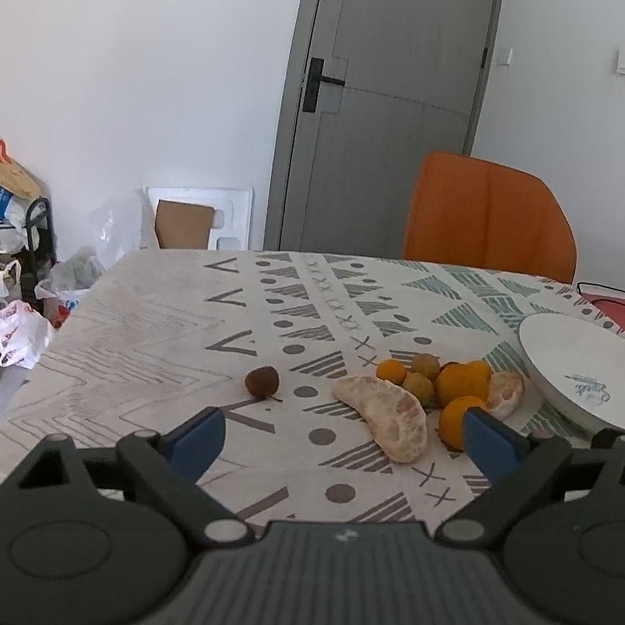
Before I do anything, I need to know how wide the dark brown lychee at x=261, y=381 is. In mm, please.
Somewhere near 26 millimetres.

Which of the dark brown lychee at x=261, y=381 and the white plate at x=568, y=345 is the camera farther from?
The more distant is the white plate.

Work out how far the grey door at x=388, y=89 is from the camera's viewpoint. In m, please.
Approximately 1.510 metres.

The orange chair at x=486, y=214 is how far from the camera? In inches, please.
That's 34.3 inches.

